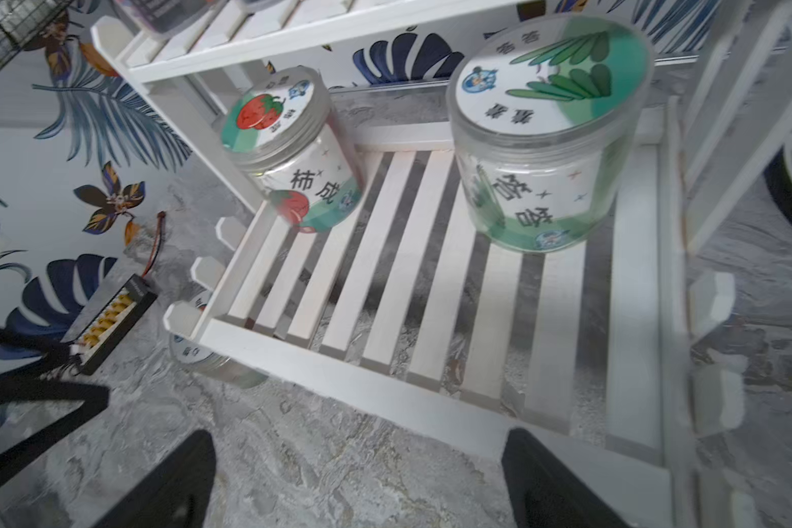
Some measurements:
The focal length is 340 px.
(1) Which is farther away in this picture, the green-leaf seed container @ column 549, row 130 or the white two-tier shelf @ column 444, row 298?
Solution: The white two-tier shelf
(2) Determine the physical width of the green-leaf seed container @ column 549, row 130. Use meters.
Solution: 0.084 meters
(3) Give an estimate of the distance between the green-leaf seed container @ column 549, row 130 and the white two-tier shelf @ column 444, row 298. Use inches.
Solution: 4.2 inches
